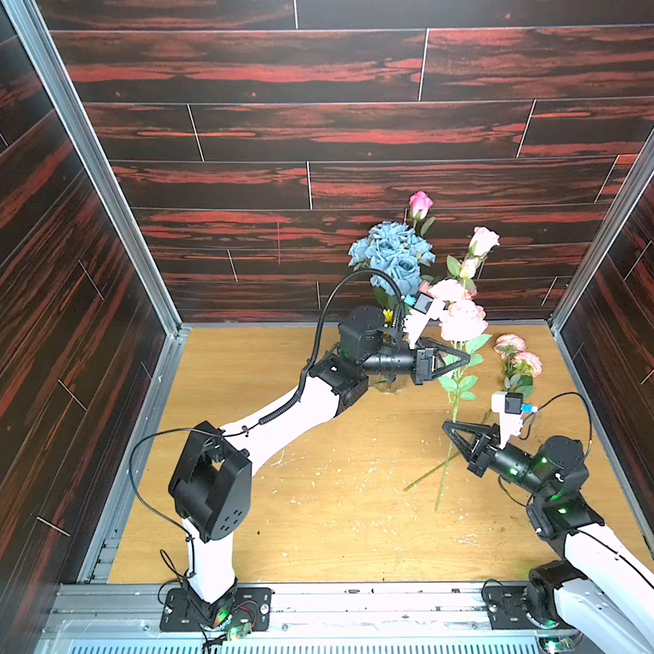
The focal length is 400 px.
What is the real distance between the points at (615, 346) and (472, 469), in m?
0.593
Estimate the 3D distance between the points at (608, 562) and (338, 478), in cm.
53.6
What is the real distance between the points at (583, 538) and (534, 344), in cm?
70.1
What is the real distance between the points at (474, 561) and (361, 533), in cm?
23.6
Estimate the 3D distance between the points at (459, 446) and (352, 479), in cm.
30.0
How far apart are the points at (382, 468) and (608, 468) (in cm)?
53.1
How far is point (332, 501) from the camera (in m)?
0.886
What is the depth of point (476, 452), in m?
0.695
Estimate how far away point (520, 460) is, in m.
0.664
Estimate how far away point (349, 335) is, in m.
0.601
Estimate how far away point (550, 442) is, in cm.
60.6
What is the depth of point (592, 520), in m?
0.588
